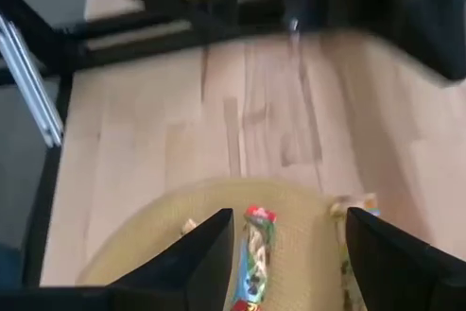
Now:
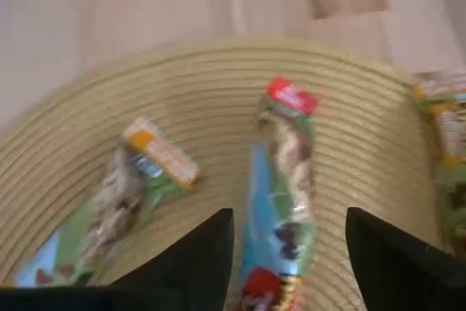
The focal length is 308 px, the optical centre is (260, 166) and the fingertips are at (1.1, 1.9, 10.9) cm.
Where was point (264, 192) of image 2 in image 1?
[244, 260]
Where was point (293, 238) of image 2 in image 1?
[254, 284]
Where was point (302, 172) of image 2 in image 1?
[263, 251]
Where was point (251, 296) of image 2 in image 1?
out of view
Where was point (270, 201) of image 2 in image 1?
[246, 265]
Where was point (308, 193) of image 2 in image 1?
[265, 262]
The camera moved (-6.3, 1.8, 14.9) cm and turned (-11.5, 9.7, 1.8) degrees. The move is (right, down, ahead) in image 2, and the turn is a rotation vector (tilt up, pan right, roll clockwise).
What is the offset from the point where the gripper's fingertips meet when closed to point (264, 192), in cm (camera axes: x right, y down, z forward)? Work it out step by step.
In image 1: (244, 260)
Lens distortion: small
Corrected for the turn = (244, 260) rotated by (11.5, -9.7, -1.8) degrees = (194, 198)
Shift in x = 194 - 264 = -70 px
Pixels from centre = 194 - 260 = -66 px
Depth = (focal length * move right - pixels from centre * move ahead) / shift = (308 * (-6.3) - (-66) * 14.9) / (-70) = (-1940.4 - (-983.4)) / (-70) = -957 / (-70) = 13.7 cm
Right of the camera = (x - centre x) * depth / focal length = (264 - 260) * 13.7 / 308 = 0.2 cm
Down from the camera = (y - centre y) * depth / focal length = (192 - 166) * 13.7 / 308 = 1.2 cm
Offset = (right, down, depth) - fingertips = (0.2, 1.2, 13.7) - (1.1, 1.9, 10.9) = (-0.9, -0.7, 2.8) cm
Between the fingers? no
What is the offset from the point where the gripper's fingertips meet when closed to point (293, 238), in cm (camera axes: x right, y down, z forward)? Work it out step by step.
In image 1: (254, 284)
Lens distortion: small
Corrected for the turn = (254, 284) rotated by (11.5, -9.7, -1.8) degrees = (205, 219)
Shift in x = 205 - 293 = -88 px
Pixels from centre = 205 - 260 = -55 px
Depth = (focal length * move right - pixels from centre * move ahead) / shift = (308 * (-6.3) - (-55) * 14.9) / (-88) = (-1940.4 - (-819.5)) / (-88) = -1120.9 / (-88) = 12.7 cm
Right of the camera = (x - centre x) * depth / focal length = (293 - 260) * 12.7 / 308 = 1.4 cm
Down from the camera = (y - centre y) * depth / focal length = (238 - 166) * 12.7 / 308 = 3.0 cm
Offset = (right, down, depth) - fingertips = (1.4, 3.0, 12.7) - (1.1, 1.9, 10.9) = (0.3, 1.1, 1.8) cm
Between the fingers? maybe
